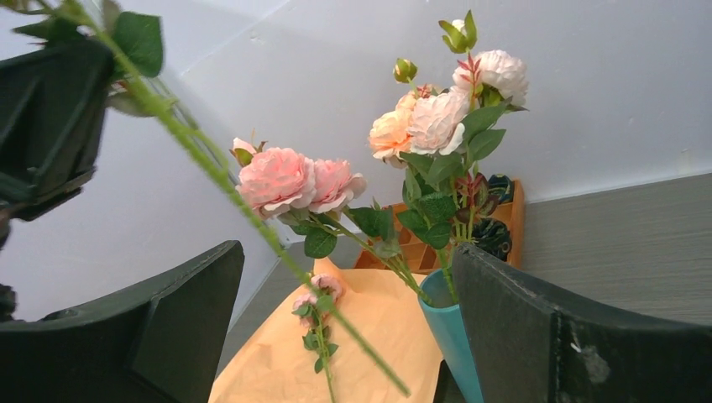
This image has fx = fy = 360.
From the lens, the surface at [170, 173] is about 0.997 m away.
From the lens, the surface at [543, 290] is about 0.092 m away.
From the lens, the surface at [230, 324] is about 0.974 m away.
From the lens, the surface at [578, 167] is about 0.714 m away.
